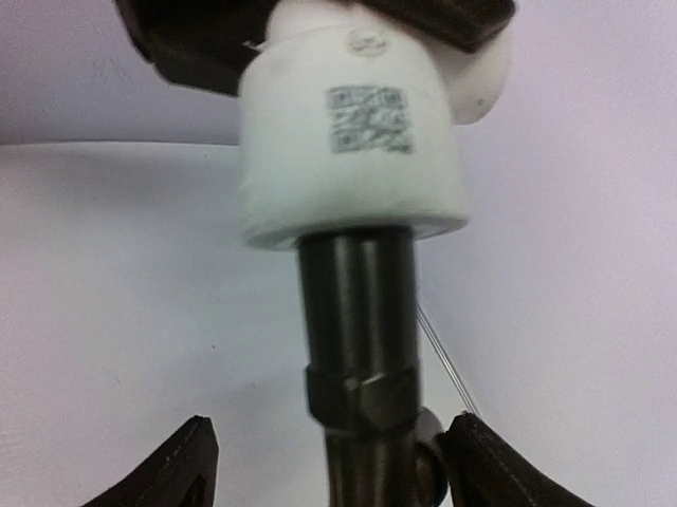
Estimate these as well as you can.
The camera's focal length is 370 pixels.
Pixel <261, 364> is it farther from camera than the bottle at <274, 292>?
I can't answer that: there isn't a bottle in the photo.
